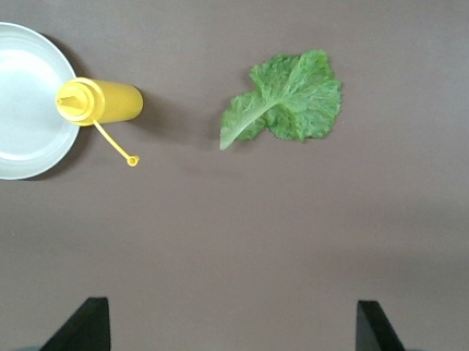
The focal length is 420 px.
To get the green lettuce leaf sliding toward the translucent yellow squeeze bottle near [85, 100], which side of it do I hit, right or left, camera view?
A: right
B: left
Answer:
A
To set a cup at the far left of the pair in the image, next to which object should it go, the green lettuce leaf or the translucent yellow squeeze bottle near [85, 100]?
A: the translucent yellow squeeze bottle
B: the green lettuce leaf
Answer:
A
